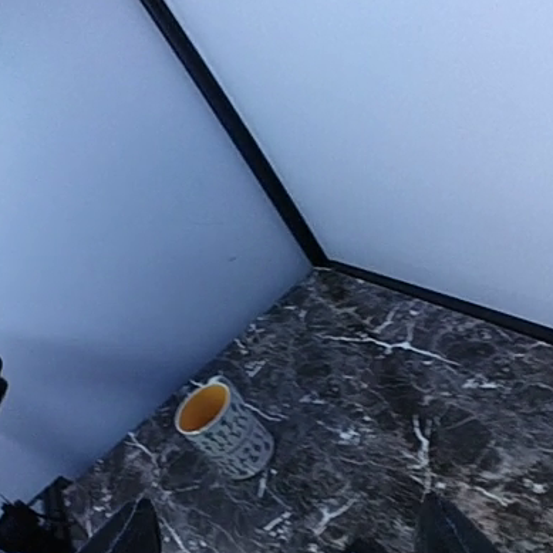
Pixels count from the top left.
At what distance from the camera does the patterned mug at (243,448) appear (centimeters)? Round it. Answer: That's 61 centimeters.
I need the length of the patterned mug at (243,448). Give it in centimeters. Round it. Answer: Roughly 14 centimeters at its longest.
